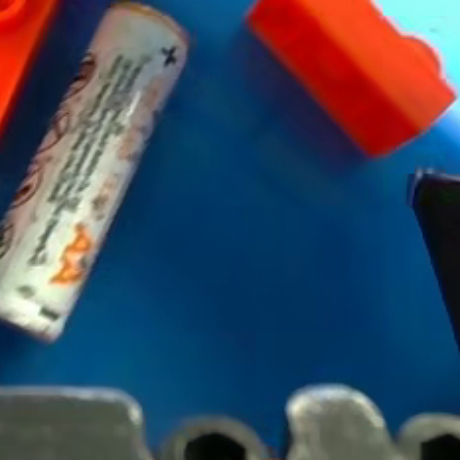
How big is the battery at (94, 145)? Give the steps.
True size ≈ 5.1 cm
Endpoints: (9, 322), (159, 13)
Size in the image = sqrt((159 - 9)^2 + (322 - 13)^2) = 343 px
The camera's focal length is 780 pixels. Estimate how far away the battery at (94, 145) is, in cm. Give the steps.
Depth = focal length * true size / size in the image = 780 * 5.1 / 343 = 11.6 cm
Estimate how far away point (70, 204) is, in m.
0.109
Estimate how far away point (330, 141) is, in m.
0.125
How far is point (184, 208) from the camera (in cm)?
12.0
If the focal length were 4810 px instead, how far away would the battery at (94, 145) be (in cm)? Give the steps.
Depth = focal length * true size / size in the image = 4810 * 5.1 / 343 = 71.5 cm
